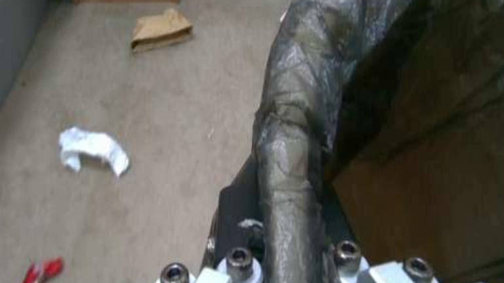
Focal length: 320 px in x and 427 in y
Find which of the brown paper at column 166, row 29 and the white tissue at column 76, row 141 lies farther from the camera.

brown paper

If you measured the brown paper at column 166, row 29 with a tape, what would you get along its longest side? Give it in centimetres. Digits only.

18.3

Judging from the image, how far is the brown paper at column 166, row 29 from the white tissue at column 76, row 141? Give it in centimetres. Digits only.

44.5

